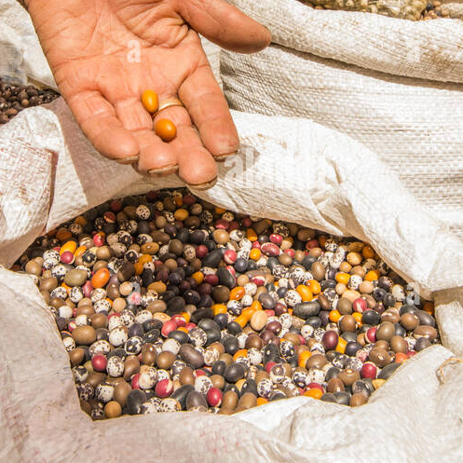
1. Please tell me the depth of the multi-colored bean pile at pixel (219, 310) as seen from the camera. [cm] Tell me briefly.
The depth of the multi-colored bean pile at pixel (219, 310) is 61.3 cm.
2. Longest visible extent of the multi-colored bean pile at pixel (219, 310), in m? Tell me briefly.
At its longest, the multi-colored bean pile at pixel (219, 310) measures roughly 0.380 m.
